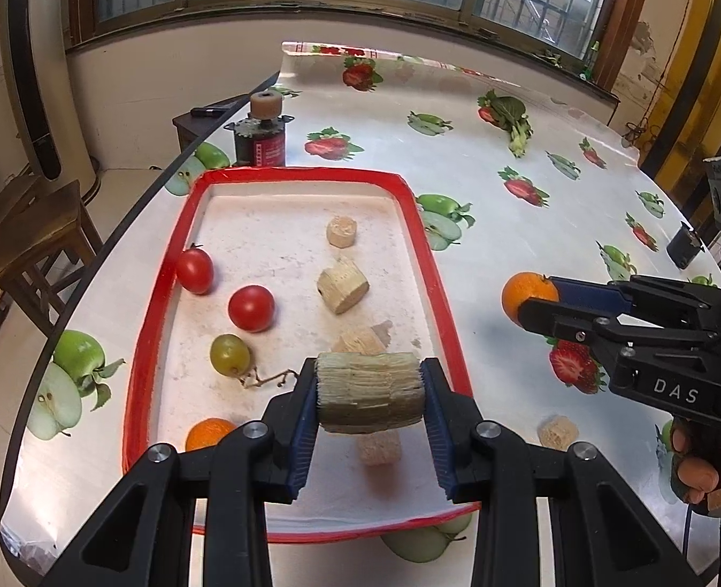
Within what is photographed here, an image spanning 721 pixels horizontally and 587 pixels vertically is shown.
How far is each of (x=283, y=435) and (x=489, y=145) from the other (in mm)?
535

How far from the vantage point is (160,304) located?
0.206 metres

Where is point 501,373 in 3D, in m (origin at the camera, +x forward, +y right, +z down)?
(0.232, 0.108, 0.062)

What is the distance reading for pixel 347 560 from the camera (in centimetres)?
14.3

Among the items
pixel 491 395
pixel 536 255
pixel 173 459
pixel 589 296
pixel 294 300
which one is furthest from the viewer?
pixel 536 255

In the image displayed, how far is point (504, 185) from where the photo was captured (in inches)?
15.67

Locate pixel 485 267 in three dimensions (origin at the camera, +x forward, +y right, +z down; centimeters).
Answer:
(29.8, 11.9, -2.4)

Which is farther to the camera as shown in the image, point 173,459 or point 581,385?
point 581,385

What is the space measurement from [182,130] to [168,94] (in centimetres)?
52.0

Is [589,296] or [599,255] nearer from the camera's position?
[589,296]

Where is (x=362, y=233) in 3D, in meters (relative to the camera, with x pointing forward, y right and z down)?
(0.298, 0.002, -0.054)

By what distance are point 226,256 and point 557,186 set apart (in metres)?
0.475

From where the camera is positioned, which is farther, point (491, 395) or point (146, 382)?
point (491, 395)

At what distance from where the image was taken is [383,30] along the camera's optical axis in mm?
983

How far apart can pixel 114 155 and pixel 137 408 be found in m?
2.081

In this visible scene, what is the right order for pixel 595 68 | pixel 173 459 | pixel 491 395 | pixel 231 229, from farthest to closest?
pixel 595 68
pixel 231 229
pixel 491 395
pixel 173 459

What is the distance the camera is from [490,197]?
0.374 metres

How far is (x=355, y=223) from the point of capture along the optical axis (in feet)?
0.912

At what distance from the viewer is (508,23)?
3.225ft

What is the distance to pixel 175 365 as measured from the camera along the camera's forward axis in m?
0.199

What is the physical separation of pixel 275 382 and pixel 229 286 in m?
0.088

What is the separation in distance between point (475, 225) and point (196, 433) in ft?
1.040

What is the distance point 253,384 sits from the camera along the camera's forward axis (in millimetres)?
202
